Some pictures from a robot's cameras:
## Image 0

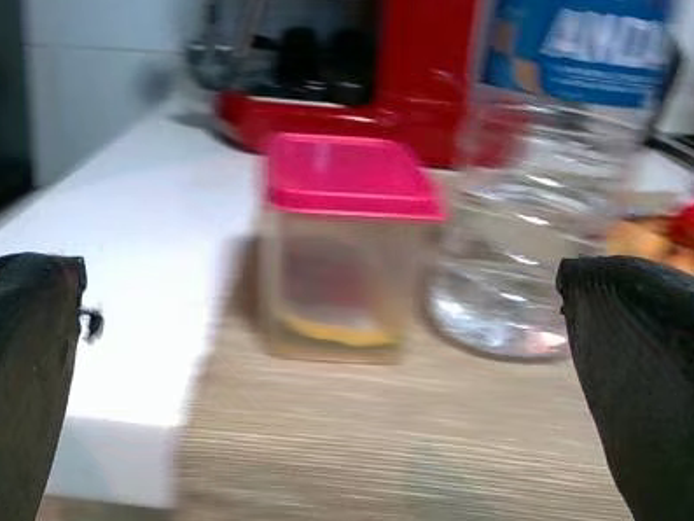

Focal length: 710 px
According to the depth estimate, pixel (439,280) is 28 centimetres from the camera.
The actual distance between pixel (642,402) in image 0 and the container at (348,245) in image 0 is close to 16 centimetres.
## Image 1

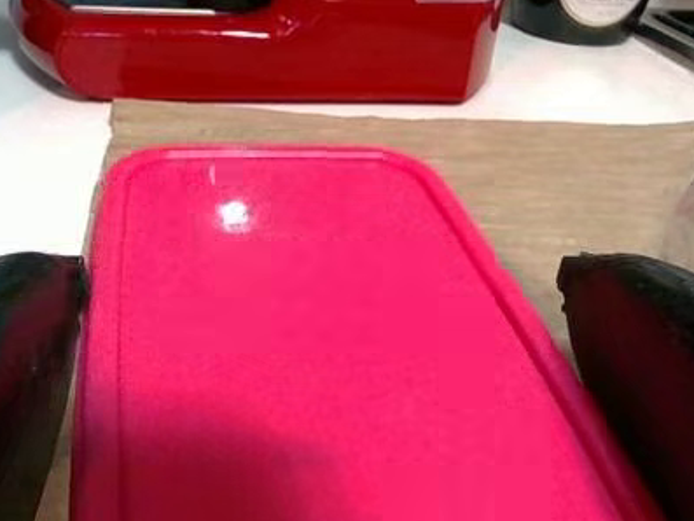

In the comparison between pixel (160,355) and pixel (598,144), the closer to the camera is pixel (160,355).
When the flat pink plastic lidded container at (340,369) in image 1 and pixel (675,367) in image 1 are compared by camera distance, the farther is the flat pink plastic lidded container at (340,369) in image 1.
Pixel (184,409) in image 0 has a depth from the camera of 23 centimetres.
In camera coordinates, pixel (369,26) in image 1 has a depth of 33 centimetres.
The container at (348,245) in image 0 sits 25 centimetres from the camera.
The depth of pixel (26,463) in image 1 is 8 centimetres.
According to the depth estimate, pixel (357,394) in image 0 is 24 centimetres from the camera.
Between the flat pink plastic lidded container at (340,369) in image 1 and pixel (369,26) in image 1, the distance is 26 centimetres.
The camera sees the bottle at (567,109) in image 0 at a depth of 24 centimetres.
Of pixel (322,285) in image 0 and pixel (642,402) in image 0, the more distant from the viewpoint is pixel (322,285) in image 0.
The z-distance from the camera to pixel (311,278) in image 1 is 12 centimetres.
